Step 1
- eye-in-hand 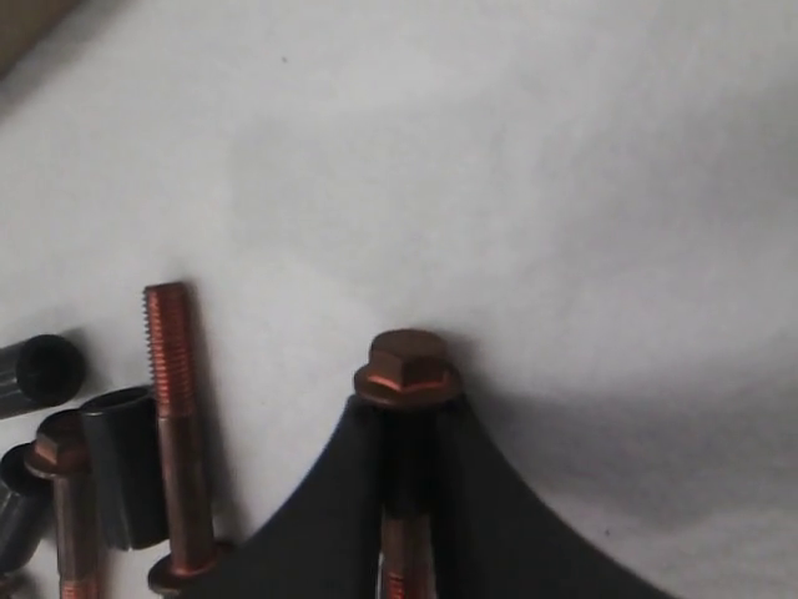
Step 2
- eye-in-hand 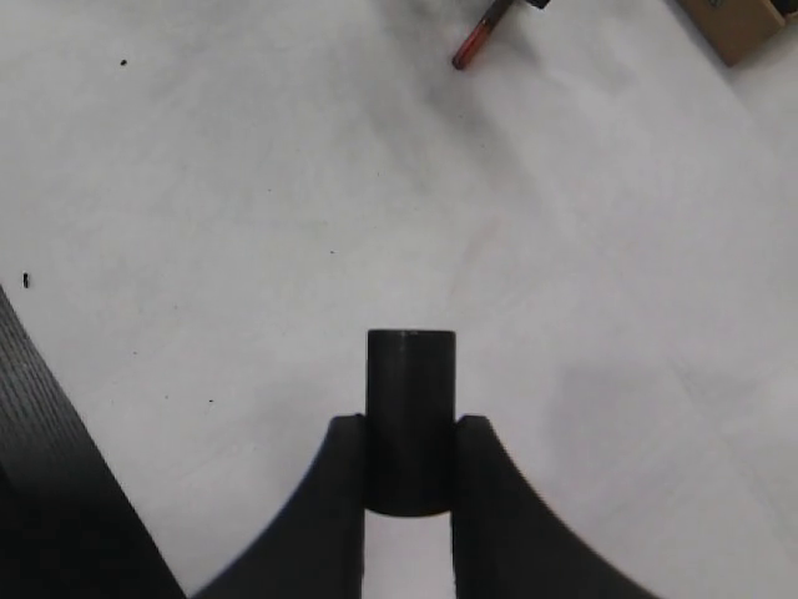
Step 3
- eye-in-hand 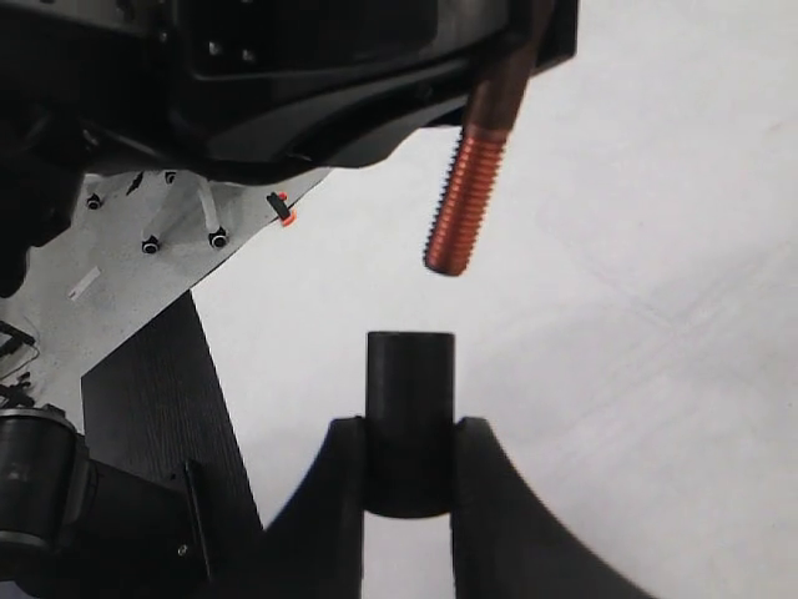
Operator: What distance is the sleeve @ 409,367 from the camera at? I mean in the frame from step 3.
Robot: Somewhere near 112 mm.
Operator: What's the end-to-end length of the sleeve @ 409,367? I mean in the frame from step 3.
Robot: 32 mm, roughly.
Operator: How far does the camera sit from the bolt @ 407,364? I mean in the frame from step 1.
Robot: Roughly 102 mm from the viewpoint.
